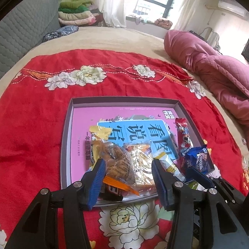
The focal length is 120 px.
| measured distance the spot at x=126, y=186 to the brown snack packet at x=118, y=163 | 3.6 cm |
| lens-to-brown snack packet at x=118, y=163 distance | 15.7 cm |
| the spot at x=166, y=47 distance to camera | 66.3 cm |
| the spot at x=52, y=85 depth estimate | 30.9 cm |
